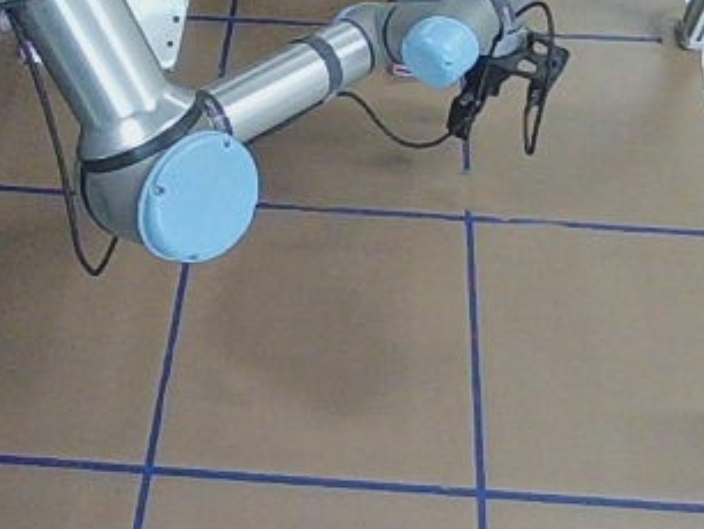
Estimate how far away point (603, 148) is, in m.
1.31
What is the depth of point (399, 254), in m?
1.20
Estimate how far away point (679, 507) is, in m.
1.00
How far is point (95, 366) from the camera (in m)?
1.10
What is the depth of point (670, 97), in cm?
137.7
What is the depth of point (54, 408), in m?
1.07
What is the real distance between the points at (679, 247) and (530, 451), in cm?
39.9
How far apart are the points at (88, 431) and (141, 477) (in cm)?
9.3
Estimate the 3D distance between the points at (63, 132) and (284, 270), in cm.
43.3
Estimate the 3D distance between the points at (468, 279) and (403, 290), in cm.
9.3
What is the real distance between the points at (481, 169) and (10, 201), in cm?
70.6
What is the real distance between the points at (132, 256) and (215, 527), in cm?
40.0
